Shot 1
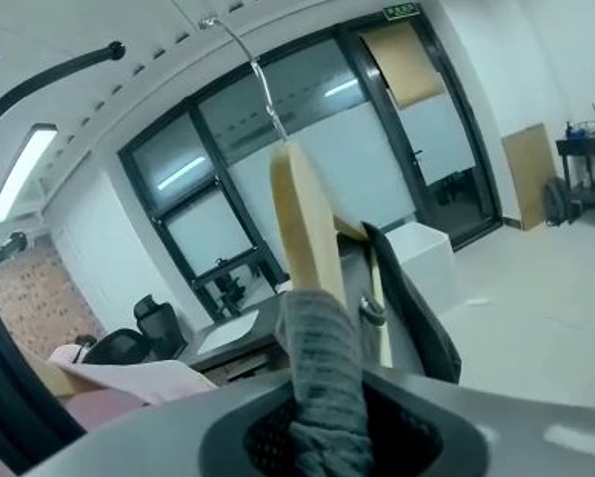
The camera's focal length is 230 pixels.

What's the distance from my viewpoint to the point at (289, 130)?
Around 2.15 metres.
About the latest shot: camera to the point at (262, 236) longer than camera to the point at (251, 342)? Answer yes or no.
Yes.
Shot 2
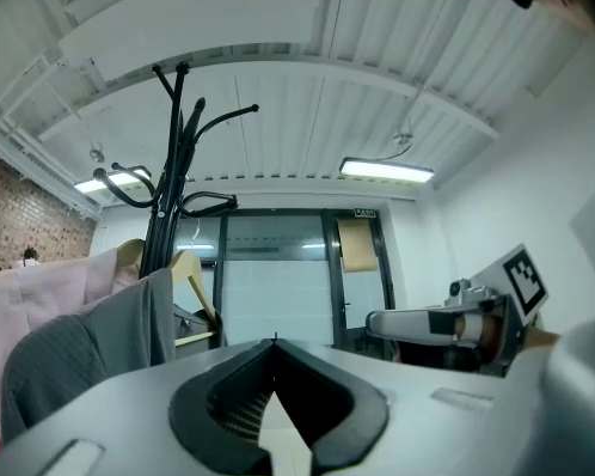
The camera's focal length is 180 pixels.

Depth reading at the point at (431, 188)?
Around 2.63 metres.
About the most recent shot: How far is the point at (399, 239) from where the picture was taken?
Around 2.56 metres.
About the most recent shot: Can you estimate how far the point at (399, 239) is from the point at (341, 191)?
Around 1.12 metres.
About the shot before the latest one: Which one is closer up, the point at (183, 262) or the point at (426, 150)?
The point at (426, 150).
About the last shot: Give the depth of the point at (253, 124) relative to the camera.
Around 1.67 metres.
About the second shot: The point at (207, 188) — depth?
Around 2.32 metres.
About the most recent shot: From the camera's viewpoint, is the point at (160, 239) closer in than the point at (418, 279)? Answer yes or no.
Yes.
